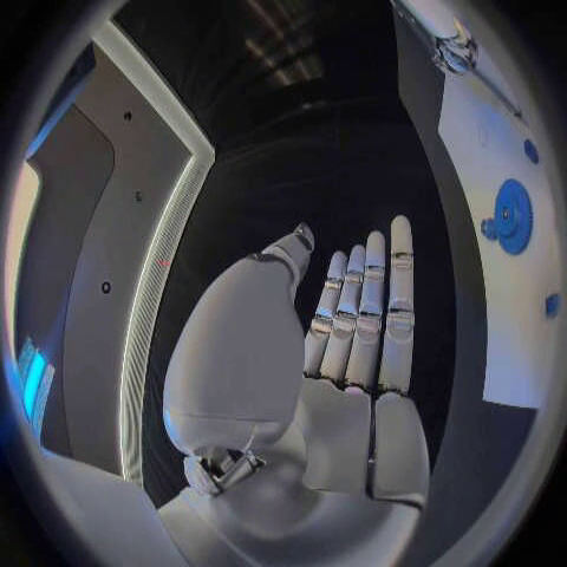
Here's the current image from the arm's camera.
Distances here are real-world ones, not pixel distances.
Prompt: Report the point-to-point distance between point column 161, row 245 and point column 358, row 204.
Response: It comes to 162.9 centimeters.

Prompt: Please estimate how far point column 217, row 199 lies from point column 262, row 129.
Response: Roughly 64.2 centimeters.

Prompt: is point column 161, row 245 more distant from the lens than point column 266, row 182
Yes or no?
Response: Yes.

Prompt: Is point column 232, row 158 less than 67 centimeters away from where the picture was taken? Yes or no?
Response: No.

